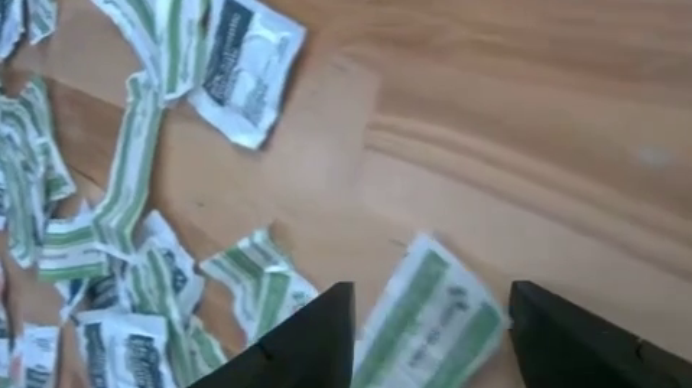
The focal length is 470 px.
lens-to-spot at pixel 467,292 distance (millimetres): 111
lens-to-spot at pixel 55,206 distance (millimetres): 277
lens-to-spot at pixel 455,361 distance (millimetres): 112
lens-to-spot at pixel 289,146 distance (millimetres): 156
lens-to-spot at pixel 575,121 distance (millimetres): 96
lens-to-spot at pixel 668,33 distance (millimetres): 86
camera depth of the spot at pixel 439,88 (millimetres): 119
